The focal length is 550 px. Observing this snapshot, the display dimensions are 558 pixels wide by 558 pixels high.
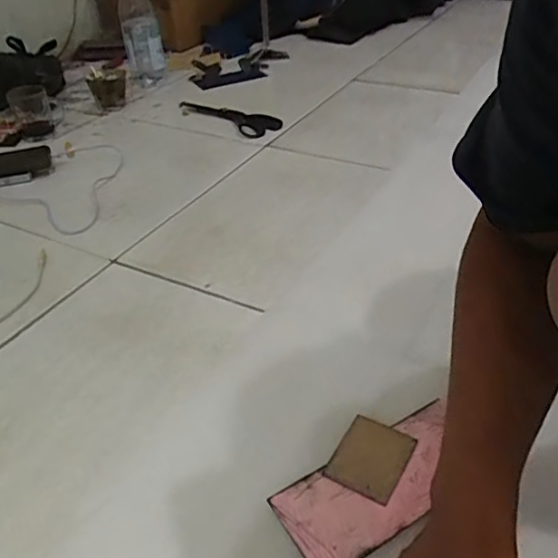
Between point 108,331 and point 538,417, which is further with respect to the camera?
point 108,331

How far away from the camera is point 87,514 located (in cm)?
44.0

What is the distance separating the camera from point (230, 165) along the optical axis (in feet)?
3.042

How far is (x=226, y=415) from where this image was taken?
50.4 cm

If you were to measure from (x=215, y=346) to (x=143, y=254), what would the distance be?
8.28 inches

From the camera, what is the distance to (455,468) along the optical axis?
1.163ft

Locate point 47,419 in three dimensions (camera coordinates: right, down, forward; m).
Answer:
(-0.218, 0.133, 0.516)

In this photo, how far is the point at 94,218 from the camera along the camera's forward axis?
2.579ft

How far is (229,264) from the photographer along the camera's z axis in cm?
70.4

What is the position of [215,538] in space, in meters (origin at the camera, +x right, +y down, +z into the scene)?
(-0.048, 0.197, 0.415)

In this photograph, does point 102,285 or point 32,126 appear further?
point 32,126

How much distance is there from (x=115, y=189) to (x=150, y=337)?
34.6 centimetres

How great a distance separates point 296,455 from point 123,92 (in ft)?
3.082

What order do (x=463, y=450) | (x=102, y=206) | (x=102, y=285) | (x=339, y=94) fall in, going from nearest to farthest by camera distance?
(x=463, y=450), (x=102, y=285), (x=102, y=206), (x=339, y=94)

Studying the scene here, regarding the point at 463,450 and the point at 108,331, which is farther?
the point at 108,331

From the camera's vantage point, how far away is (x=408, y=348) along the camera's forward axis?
556 mm

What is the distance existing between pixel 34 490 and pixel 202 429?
14.6 centimetres

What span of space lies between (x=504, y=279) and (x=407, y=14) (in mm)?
1579

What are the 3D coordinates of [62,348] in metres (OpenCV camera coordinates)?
(-0.230, 0.074, 0.582)

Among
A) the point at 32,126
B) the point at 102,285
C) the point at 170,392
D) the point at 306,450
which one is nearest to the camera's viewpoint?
the point at 306,450

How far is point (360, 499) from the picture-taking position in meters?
0.432

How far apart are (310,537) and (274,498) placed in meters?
0.040

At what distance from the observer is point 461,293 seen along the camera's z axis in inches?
16.21
